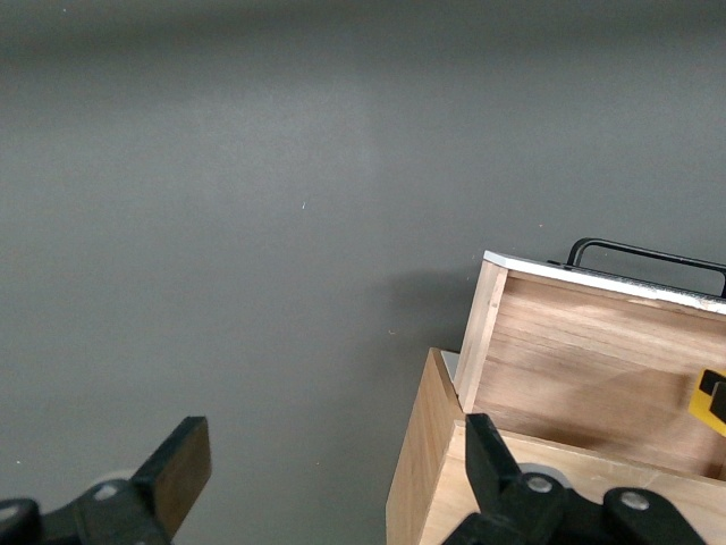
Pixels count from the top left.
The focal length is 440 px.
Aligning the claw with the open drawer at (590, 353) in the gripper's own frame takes 9.6 inches to the right and 1.7 inches down.
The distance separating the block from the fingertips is 17.1 inches.
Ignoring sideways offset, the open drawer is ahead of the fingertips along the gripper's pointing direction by 11.5 inches.
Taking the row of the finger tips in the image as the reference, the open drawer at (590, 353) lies above it.
